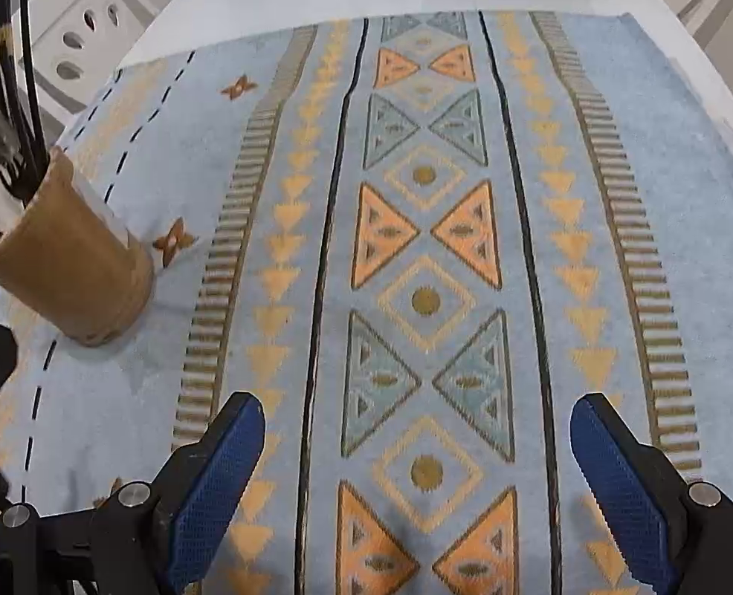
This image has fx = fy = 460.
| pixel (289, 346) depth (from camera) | 27 centimeters |
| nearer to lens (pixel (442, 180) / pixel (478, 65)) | pixel (442, 180) |
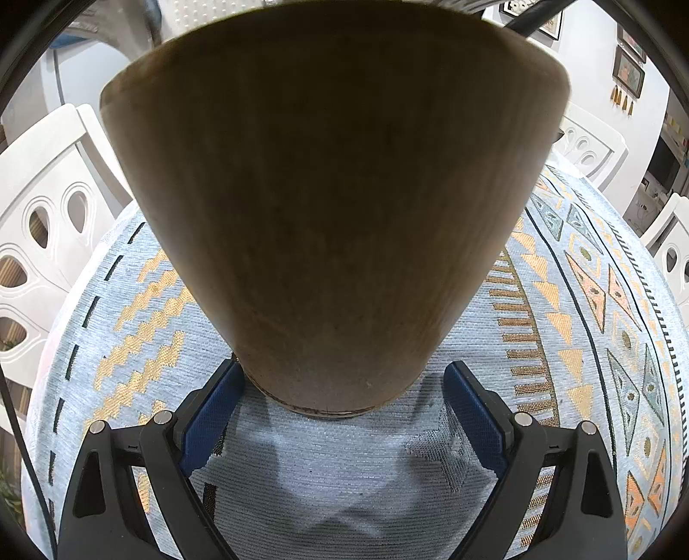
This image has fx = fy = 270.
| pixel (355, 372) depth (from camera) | 7 centimeters |
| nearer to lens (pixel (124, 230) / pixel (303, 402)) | pixel (303, 402) |
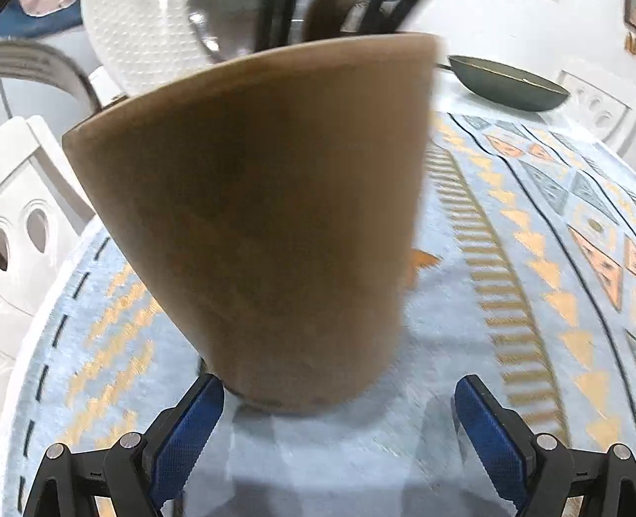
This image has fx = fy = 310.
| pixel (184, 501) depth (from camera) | 8 centimeters |
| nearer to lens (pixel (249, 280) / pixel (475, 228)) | pixel (249, 280) |
